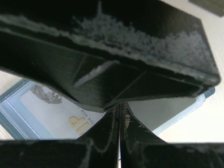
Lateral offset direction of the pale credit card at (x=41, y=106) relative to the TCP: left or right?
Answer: left
